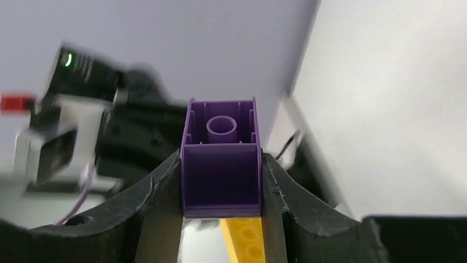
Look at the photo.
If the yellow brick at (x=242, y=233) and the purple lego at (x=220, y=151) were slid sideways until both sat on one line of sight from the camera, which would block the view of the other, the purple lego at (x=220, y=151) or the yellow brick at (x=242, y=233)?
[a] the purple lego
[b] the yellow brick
[a] the purple lego
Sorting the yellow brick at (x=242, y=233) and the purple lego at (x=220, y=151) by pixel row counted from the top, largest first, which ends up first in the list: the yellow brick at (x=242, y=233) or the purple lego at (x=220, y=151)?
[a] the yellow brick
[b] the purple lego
[a] the yellow brick
